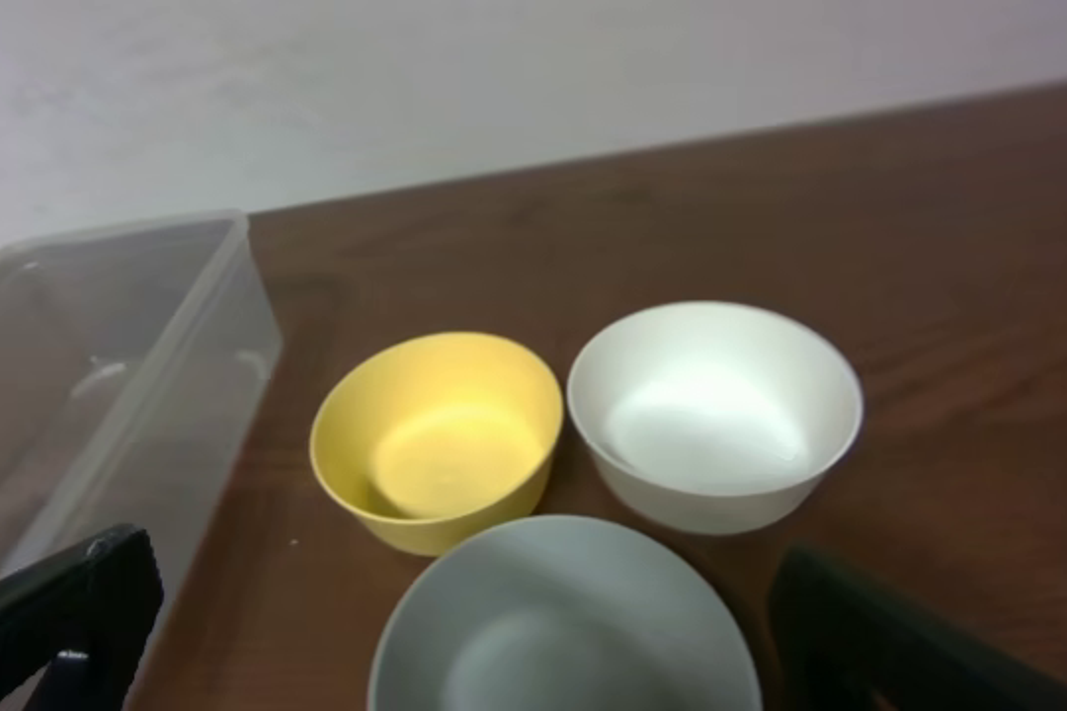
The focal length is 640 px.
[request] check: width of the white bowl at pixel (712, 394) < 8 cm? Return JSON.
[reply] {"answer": false}
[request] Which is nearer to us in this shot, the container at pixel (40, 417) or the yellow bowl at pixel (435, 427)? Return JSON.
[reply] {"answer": "yellow bowl"}
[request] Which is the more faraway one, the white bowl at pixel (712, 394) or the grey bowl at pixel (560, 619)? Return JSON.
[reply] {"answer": "white bowl"}
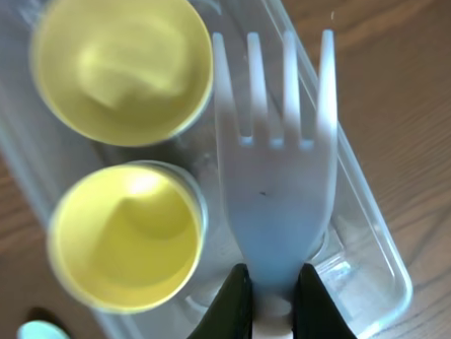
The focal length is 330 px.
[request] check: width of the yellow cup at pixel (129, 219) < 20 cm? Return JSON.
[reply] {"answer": true}
